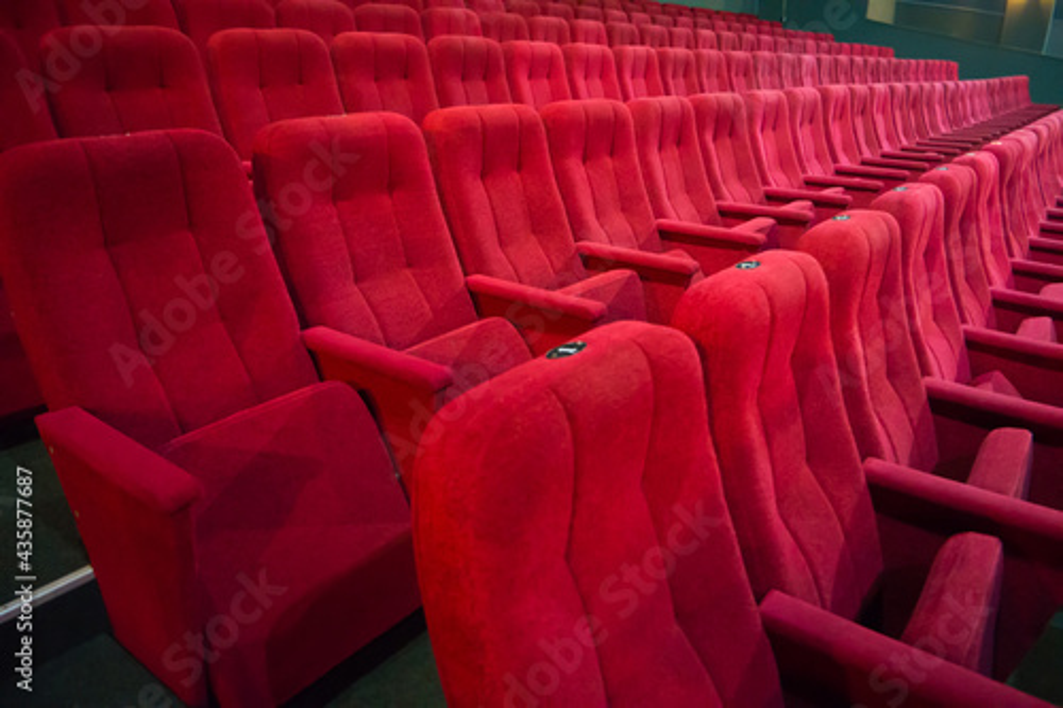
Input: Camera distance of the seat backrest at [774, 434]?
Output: around 143 cm
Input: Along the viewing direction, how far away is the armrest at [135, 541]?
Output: around 145 cm
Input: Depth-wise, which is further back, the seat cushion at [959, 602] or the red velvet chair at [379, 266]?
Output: the red velvet chair
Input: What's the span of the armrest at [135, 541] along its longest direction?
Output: around 51 cm
